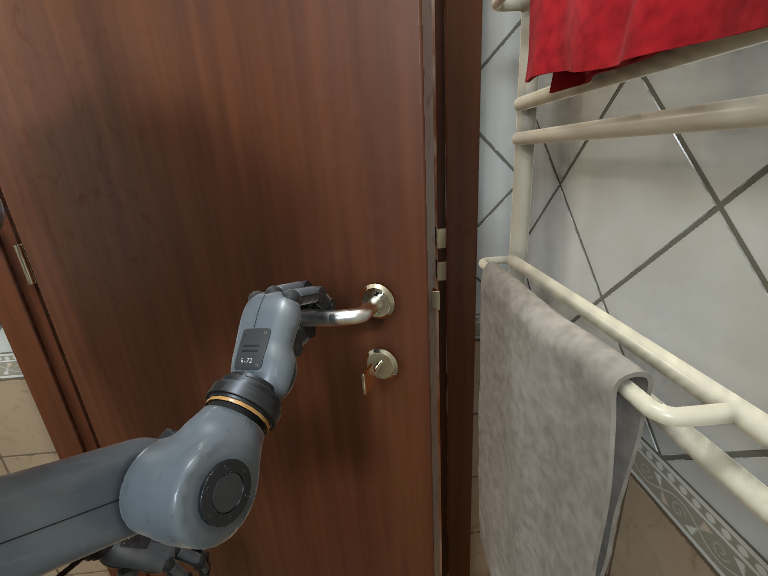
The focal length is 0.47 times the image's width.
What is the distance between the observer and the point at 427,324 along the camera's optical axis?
17.83 inches

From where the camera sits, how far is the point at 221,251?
0.537 metres

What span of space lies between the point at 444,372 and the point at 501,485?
0.983 feet

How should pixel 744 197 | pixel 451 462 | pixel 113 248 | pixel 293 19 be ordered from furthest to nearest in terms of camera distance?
pixel 451 462 → pixel 113 248 → pixel 293 19 → pixel 744 197

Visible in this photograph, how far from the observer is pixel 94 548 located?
0.259 meters

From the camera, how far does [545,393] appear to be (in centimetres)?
41.6

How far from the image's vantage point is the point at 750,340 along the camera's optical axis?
12.58 inches

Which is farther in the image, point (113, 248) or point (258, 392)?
point (113, 248)

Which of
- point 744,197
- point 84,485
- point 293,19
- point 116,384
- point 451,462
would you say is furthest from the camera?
point 451,462

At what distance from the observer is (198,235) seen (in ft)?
1.783

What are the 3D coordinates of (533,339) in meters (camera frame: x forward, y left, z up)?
(0.426, -0.169, -0.058)

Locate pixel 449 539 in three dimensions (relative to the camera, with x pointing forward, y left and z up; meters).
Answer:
(1.041, -0.181, -0.693)

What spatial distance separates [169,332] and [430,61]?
0.575 m

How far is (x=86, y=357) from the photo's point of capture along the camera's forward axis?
77.2 cm

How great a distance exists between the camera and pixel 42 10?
514 millimetres

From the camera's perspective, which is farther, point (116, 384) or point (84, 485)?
point (116, 384)

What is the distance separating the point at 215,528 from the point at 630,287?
0.493 metres

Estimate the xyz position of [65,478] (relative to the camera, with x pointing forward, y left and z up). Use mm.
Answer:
(251, 211, -126)

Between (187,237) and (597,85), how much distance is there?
550mm

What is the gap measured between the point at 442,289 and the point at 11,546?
69.7cm

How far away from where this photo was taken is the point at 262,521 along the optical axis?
28.71 inches

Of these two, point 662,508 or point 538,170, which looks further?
point 538,170

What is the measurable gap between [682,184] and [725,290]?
112mm
